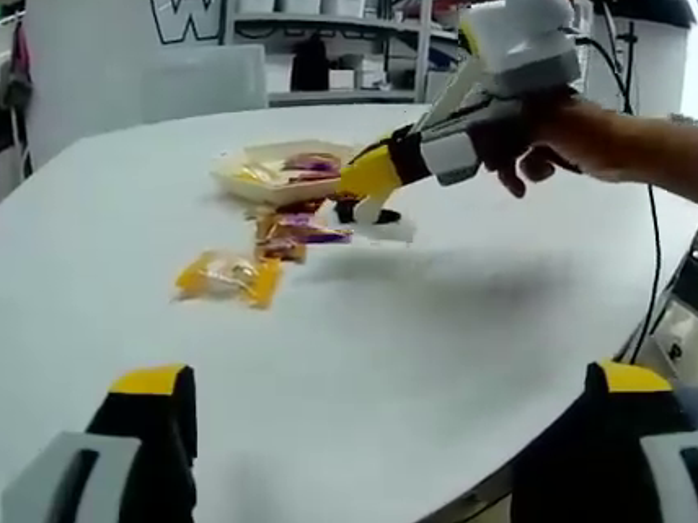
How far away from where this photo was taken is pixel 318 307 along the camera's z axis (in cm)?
23.5

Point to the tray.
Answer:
(274, 168)

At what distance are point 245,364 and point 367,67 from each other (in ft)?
8.620

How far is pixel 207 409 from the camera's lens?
15.9cm

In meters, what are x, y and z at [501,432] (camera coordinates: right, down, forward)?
(0.073, 0.089, 0.146)

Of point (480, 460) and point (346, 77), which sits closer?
point (480, 460)

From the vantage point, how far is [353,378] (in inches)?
7.17

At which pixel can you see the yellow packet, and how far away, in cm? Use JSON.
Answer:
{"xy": [230, 276], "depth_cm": 23.6}

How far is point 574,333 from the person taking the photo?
0.200m

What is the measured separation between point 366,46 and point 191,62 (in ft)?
6.697

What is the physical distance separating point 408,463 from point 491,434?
44 mm

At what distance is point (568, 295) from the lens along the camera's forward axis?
23.6cm

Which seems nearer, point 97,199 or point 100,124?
point 97,199

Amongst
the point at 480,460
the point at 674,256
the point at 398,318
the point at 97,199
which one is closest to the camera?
the point at 480,460

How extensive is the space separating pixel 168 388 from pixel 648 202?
0.685 metres

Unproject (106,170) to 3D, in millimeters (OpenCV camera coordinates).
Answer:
(-460, -150, 512)

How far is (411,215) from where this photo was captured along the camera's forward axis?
361 millimetres

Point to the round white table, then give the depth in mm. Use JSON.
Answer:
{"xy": [429, 347], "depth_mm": 201}

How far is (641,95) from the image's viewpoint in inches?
129.10

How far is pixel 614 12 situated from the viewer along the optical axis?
302.8 cm
